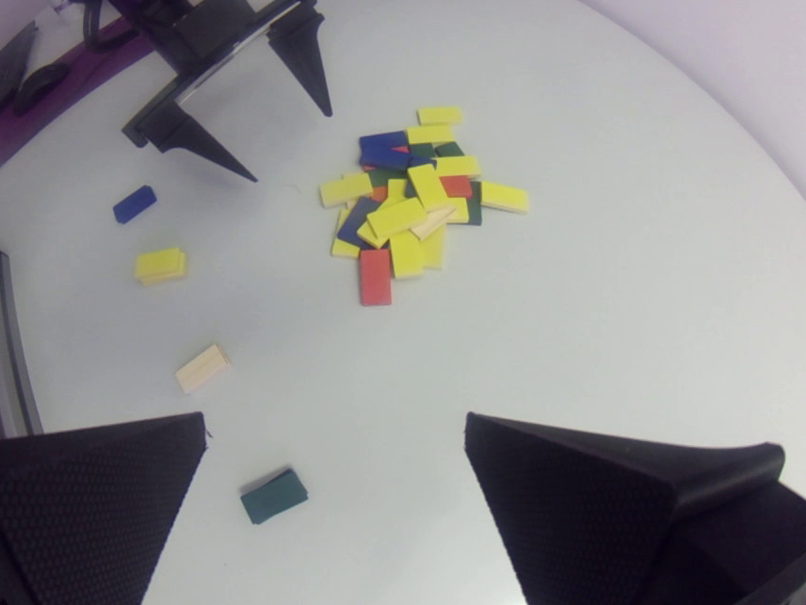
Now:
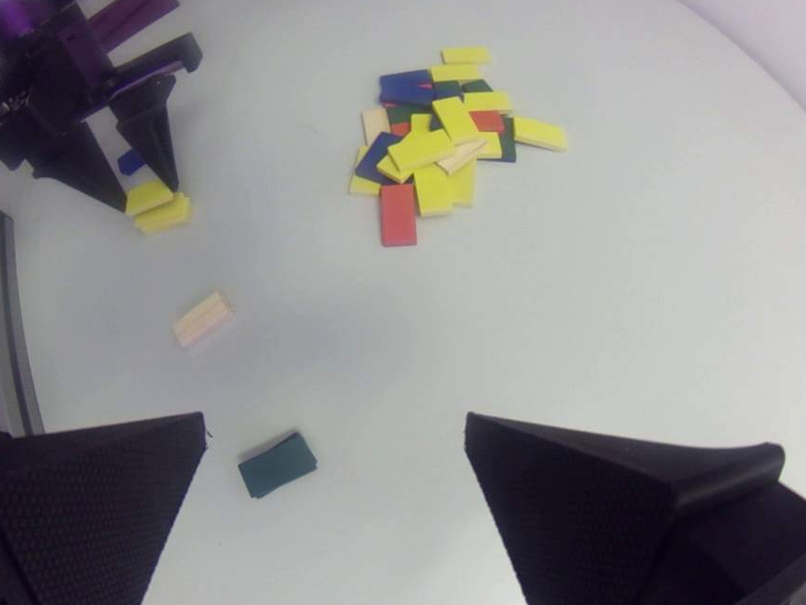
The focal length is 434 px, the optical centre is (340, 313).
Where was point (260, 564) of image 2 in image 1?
[260, 580]
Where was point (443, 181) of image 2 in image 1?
[415, 246]
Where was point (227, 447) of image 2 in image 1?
[228, 480]
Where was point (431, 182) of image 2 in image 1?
[405, 247]
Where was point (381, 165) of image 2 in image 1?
[361, 231]
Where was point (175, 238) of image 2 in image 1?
[173, 291]
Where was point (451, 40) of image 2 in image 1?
[427, 100]
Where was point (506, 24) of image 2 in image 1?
[479, 82]
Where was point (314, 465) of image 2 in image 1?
[306, 495]
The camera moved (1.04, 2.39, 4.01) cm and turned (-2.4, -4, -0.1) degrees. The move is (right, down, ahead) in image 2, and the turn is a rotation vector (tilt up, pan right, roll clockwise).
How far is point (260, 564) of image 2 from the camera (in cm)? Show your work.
Same point in image 1: (260, 580)
Lens distortion: too large to triangulate
Depth by eye ~ 22.0 cm
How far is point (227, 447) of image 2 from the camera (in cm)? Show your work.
Same point in image 1: (228, 480)
Lens distortion: too large to triangulate
Depth by eye ~ 24.9 cm
